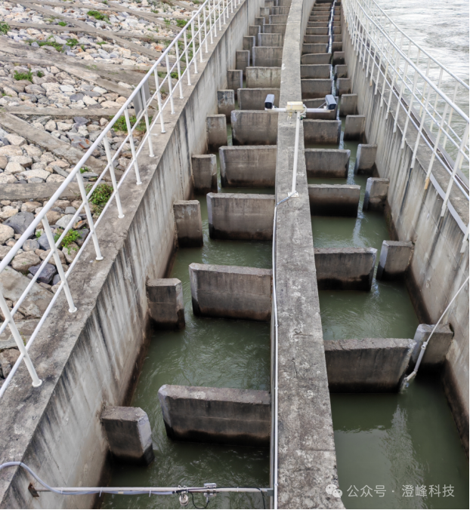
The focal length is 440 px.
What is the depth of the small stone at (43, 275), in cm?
579.7
